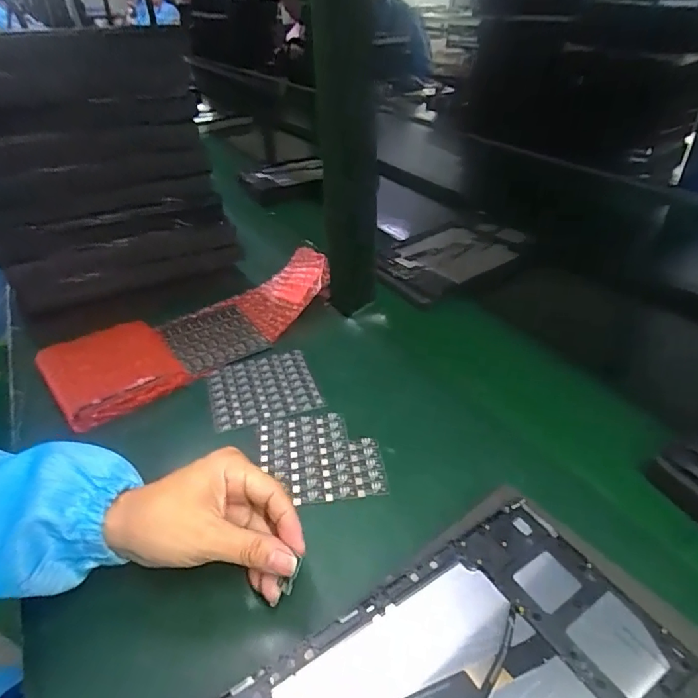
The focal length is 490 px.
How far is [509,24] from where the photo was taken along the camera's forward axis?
1233 millimetres

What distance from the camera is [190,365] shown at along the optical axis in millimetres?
510

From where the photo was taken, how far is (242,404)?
1.529 ft

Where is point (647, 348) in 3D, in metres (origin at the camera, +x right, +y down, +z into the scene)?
(0.358, -0.001, 0.592)

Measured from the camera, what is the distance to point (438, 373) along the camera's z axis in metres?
0.48

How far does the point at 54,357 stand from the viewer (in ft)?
1.63

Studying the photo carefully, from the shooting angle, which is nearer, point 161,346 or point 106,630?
point 106,630

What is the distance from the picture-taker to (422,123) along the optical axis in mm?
1436

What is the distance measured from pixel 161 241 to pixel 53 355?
16.9cm

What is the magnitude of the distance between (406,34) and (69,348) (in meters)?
1.76

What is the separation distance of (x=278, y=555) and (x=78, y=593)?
0.14 meters

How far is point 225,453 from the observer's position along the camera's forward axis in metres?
0.31

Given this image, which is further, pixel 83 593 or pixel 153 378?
pixel 153 378

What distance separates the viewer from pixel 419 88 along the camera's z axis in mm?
1781

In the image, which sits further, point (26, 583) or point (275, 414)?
point (275, 414)

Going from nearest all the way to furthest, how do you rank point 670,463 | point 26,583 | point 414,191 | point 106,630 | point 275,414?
1. point 26,583
2. point 106,630
3. point 670,463
4. point 275,414
5. point 414,191

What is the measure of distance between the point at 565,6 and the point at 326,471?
116.7 cm

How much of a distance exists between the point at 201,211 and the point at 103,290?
0.467 feet

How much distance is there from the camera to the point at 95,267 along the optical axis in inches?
21.49

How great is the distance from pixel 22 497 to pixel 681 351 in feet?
2.16

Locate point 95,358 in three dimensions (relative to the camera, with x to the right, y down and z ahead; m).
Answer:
(-0.256, 0.010, 0.498)

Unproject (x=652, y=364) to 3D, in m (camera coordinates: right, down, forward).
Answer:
(0.360, 0.018, 0.584)

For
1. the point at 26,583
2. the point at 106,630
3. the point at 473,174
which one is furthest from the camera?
the point at 473,174
